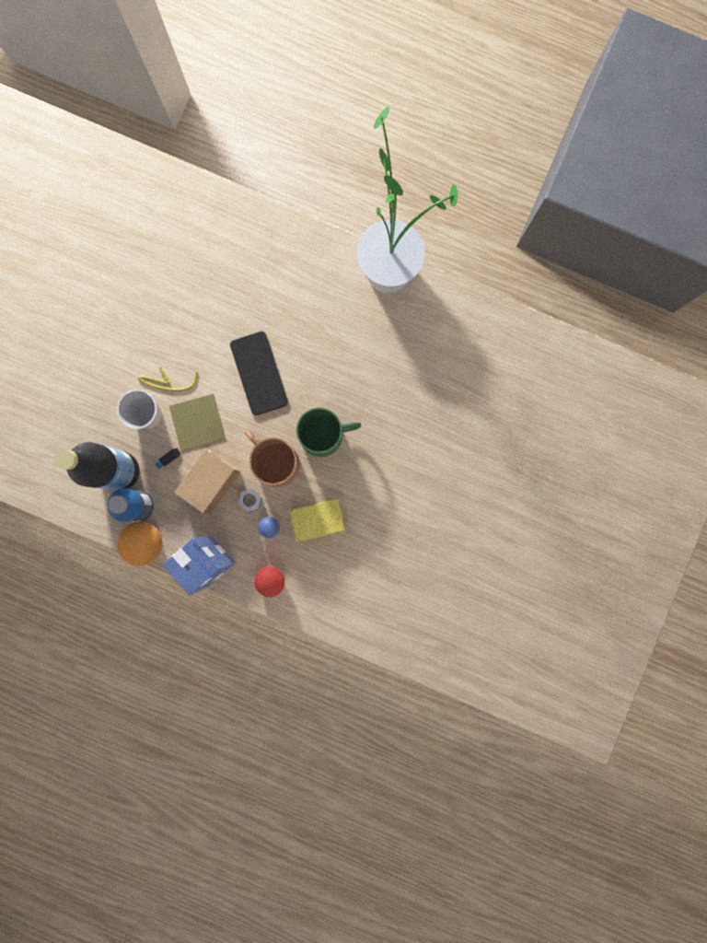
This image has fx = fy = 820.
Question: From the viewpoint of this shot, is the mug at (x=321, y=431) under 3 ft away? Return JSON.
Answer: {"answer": false}

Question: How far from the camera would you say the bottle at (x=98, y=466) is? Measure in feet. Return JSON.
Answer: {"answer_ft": 4.4}

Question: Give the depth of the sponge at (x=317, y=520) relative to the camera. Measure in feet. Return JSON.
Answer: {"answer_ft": 5.0}

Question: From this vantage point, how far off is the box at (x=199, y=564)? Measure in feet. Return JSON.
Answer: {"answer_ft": 4.5}

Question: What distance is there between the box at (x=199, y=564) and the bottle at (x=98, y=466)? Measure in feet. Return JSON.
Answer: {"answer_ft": 0.8}

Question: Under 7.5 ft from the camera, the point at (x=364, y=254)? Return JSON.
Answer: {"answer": true}

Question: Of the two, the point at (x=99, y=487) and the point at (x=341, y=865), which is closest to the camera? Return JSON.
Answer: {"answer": "point at (x=99, y=487)"}

